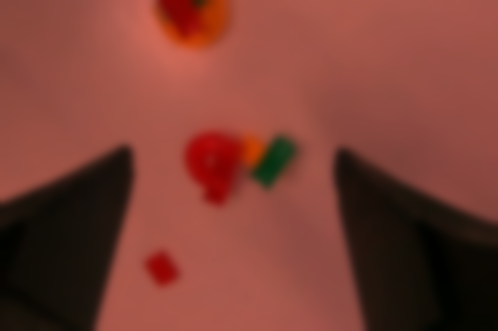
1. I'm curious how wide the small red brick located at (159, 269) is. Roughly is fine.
20 mm
